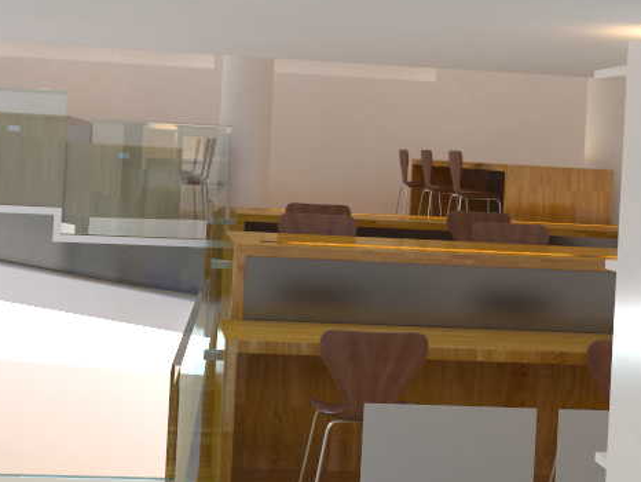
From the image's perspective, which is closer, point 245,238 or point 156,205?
point 245,238

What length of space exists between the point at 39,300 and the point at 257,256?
3.29 metres

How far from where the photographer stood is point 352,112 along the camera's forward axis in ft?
39.1

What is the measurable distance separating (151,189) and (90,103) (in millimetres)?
3819

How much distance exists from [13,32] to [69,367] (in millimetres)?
9318

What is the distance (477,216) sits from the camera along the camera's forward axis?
7318 mm

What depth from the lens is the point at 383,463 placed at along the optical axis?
3.22 m

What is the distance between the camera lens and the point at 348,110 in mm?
11921

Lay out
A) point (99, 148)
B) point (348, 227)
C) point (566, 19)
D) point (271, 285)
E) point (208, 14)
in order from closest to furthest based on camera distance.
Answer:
point (566, 19) < point (208, 14) < point (271, 285) < point (348, 227) < point (99, 148)

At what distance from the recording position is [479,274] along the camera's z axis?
520cm

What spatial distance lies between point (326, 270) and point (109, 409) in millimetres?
7197

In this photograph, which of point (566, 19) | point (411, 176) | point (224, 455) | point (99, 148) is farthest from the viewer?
point (411, 176)

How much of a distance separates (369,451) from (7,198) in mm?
5202

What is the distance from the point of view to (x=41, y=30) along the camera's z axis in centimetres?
269

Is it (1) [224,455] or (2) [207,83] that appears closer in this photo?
(1) [224,455]

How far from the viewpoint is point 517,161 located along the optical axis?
12.2 m

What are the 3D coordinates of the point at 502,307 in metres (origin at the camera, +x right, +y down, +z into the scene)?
(0.77, 0.28, 5.23)

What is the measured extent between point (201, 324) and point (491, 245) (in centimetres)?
187

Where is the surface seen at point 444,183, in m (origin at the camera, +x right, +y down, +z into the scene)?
(1.18, -0.54, 11.58)

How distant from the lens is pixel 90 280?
8125mm

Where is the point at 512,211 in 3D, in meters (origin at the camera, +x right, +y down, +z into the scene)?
(1.32, -0.21, 8.45)

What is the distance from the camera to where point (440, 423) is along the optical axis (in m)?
3.23

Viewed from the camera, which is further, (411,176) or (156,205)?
(411,176)
